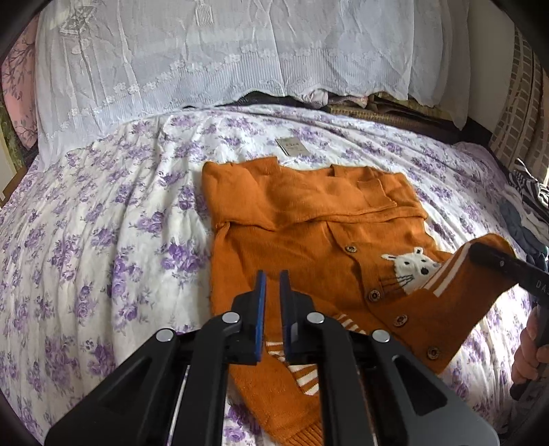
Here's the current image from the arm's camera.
what depth is the spot at <164, 234> at -> approx. 23.0cm
Order the small paper tag at <291, 147> and the orange knit cardigan at <309, 213> by distance to the camera: which is closest? -> the orange knit cardigan
distance the small paper tag at <291, 147> and the orange knit cardigan at <309, 213> -> approx. 22.3cm
Camera distance of the spot at <288, 142>? -> approx. 44.0cm
How far into the scene is the floral purple-and-white sheet at <103, 240>, counting from the camera? -> approx. 22.6cm
Camera-to-spot at <357, 117> range? -> approx. 64.0cm
